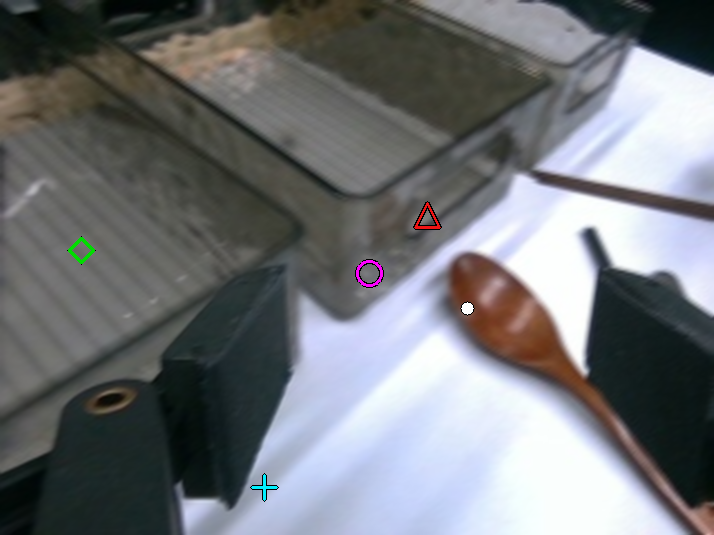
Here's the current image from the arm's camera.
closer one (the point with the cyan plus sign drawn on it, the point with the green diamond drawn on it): the point with the cyan plus sign drawn on it
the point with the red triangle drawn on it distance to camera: 230 mm
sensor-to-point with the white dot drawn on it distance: 221 mm
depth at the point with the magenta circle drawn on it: 215 mm
